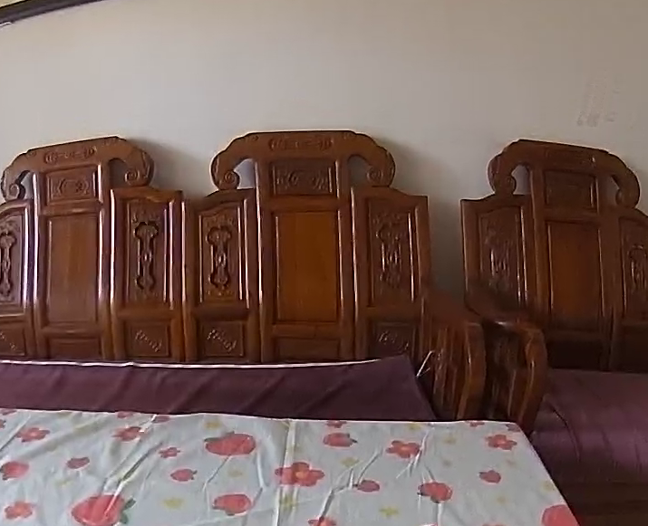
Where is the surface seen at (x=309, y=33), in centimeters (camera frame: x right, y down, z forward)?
(-0.7, -68.3, 157.3)

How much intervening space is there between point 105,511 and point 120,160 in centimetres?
120.4

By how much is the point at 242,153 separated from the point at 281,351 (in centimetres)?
57.3

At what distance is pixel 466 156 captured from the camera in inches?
63.48

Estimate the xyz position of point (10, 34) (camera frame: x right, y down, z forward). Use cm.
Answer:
(-96.9, -82.7, 155.9)

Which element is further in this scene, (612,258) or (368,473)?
(612,258)

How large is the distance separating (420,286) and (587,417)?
0.596 meters

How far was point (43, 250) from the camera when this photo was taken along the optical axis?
1.575m

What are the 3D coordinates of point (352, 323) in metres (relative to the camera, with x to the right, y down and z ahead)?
(0.078, 0.165, 1.548)

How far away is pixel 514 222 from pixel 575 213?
8.16 inches

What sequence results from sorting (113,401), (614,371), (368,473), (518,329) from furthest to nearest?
(614,371) → (113,401) → (518,329) → (368,473)

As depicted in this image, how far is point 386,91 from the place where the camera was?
5.227ft

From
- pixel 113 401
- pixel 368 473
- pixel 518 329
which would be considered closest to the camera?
pixel 368 473

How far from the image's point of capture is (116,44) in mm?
1573

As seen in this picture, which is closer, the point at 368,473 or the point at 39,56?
the point at 368,473

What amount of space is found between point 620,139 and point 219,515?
1629mm

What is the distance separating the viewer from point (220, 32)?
157.1 centimetres

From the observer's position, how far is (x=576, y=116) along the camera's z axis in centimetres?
158.6

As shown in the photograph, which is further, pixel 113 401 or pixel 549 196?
pixel 549 196

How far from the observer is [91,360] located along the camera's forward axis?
5.029ft

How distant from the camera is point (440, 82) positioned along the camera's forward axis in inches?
62.44

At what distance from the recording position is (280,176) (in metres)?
1.582

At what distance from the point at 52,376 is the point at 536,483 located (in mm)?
1239
